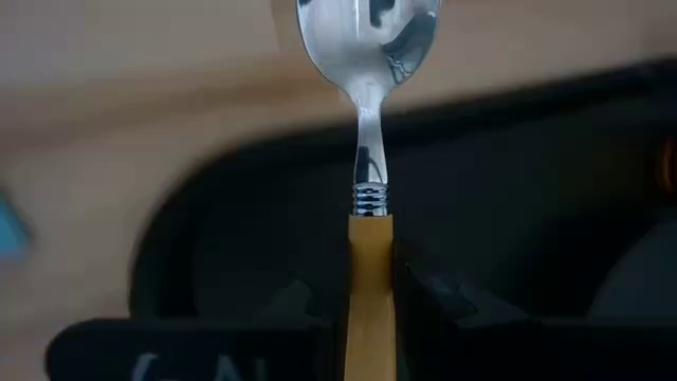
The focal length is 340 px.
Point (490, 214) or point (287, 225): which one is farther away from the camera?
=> point (490, 214)
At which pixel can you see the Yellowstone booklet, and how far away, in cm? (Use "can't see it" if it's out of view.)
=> can't see it
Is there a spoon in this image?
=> yes
